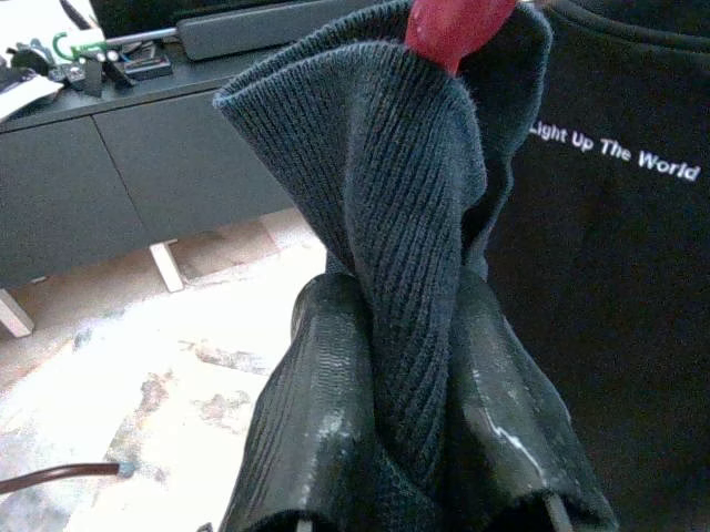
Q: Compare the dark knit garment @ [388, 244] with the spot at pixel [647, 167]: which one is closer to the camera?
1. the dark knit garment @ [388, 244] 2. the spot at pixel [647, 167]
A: 1
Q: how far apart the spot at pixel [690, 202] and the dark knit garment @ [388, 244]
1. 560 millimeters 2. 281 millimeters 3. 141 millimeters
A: 2
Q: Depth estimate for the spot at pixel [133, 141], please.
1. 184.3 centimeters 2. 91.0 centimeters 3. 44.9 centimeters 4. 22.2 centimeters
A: 2
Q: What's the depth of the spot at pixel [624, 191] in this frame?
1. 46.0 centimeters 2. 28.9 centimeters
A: 2
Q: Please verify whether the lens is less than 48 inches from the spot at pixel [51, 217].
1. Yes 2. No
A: 1
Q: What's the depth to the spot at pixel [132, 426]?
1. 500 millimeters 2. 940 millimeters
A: 2
